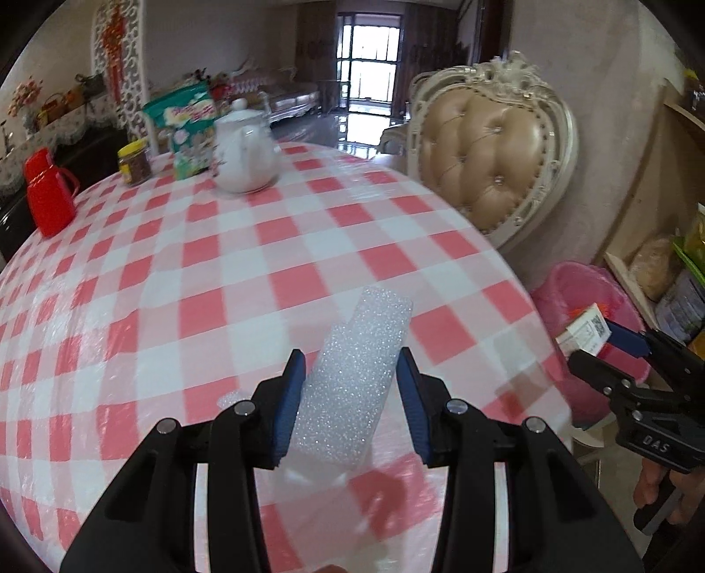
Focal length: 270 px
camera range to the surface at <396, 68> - 140.1 in
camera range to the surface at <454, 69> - 22.0 in
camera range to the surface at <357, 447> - 3.9 in
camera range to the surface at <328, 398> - 4.3 in
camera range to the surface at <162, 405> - 7.2 in
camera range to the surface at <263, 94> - 110.0 in
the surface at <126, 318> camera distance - 9.5 in
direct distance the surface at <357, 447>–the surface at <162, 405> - 7.6 in
